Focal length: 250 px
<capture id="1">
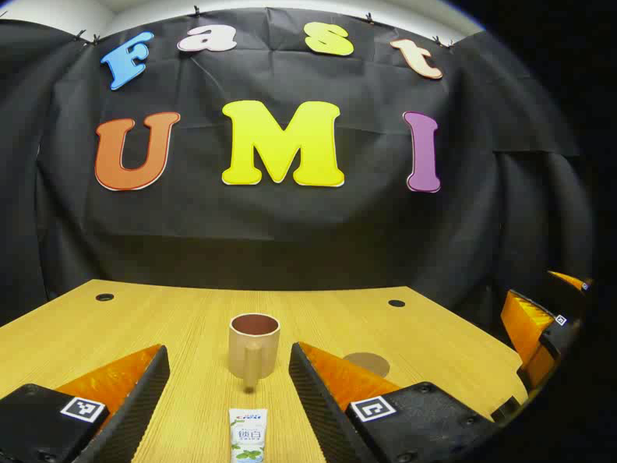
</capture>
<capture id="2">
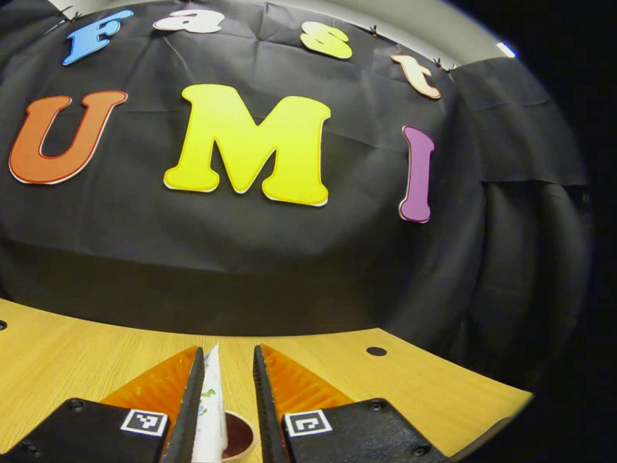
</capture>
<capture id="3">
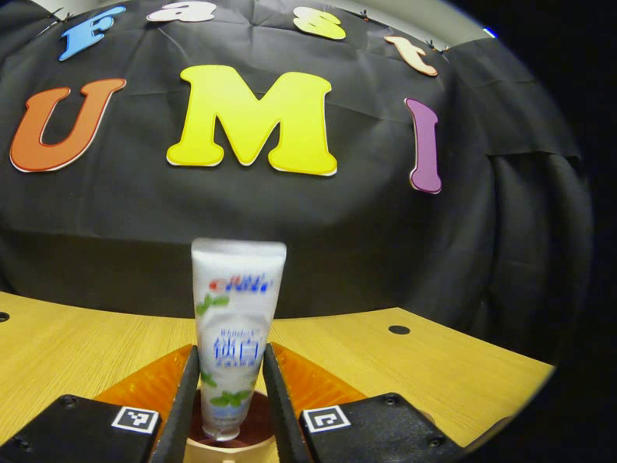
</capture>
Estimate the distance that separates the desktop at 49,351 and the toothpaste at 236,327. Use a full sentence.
Between the desktop at 49,351 and the toothpaste at 236,327, the distance is 315 mm.

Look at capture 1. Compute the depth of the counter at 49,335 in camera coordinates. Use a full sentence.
Measured from the camera, the counter at 49,335 is 227 mm away.

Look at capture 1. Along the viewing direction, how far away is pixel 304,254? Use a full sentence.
Relative to the camera, pixel 304,254 sits at a depth of 692 mm.

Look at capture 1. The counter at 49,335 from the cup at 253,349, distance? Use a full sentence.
Going straight from the counter at 49,335 to the cup at 253,349 covers 403 mm.

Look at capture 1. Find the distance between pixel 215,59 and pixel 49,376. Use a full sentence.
The actual distance between pixel 215,59 and pixel 49,376 is close to 1029 mm.

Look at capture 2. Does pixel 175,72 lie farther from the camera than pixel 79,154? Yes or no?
yes

